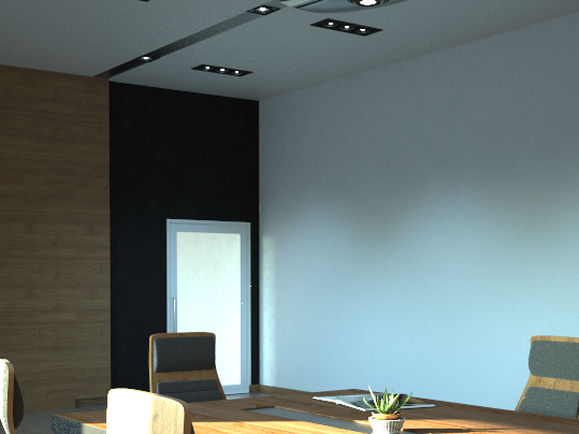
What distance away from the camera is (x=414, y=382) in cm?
978

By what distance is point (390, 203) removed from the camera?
1021 centimetres

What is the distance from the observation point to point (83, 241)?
10.6m

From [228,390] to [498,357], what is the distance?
4054 millimetres

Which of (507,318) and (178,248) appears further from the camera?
(178,248)

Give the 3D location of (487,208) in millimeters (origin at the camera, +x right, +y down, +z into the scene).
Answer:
(1875, -70, 9114)

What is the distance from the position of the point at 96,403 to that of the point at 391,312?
3.52m

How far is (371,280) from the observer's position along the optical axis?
10.4 metres

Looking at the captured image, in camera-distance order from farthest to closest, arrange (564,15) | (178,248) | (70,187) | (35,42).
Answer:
(178,248)
(70,187)
(35,42)
(564,15)

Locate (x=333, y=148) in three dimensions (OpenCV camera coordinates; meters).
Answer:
(0.50, -0.77, 11.03)

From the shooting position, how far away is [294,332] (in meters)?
11.5

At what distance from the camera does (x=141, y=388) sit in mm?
11050

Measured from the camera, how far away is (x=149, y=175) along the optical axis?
11.3 m

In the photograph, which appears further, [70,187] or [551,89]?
[70,187]

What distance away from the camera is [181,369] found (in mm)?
5085

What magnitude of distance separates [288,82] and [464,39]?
2530 mm

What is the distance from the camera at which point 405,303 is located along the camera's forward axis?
9.95 meters

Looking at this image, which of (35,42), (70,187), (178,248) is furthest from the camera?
(178,248)

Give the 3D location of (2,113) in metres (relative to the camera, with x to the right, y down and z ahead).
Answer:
(-3.04, -1.09, 10.19)

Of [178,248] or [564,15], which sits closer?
[564,15]

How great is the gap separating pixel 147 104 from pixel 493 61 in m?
4.21

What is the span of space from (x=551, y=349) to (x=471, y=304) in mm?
4527

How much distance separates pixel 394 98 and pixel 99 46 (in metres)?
3.09
